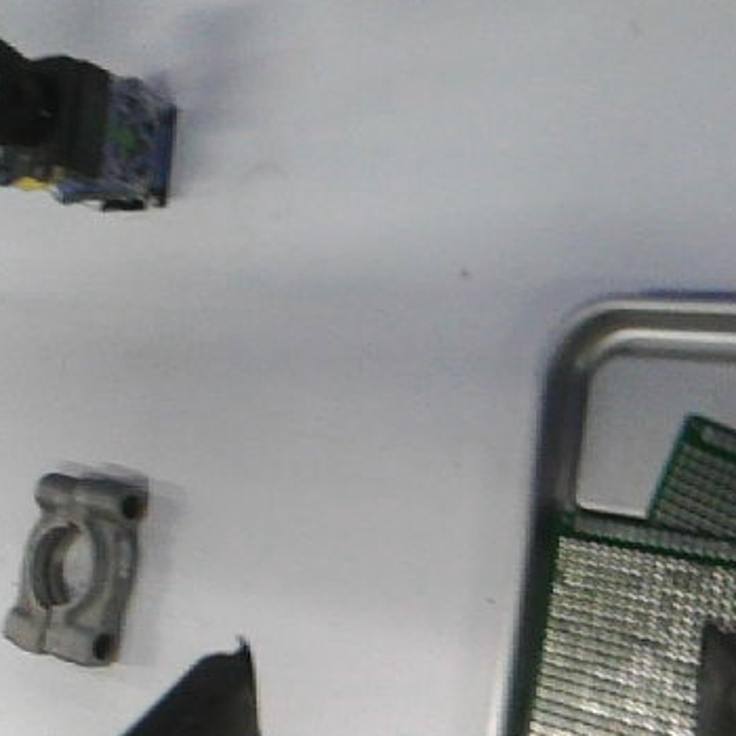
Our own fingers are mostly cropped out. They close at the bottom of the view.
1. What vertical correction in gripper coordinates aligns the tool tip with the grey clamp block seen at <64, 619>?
It's 0.08m down.
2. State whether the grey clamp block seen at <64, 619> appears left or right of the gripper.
Left for the grey clamp block seen at <64, 619>.
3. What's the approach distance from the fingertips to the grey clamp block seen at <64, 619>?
Approximately 0.16m.
